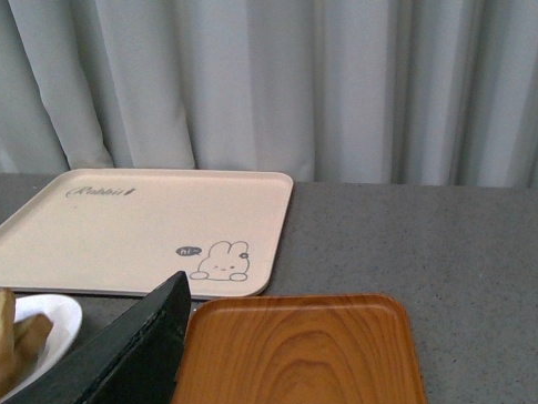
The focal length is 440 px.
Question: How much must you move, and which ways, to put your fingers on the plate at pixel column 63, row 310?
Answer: Left: 267 millimetres; down: 254 millimetres; forward: 233 millimetres.

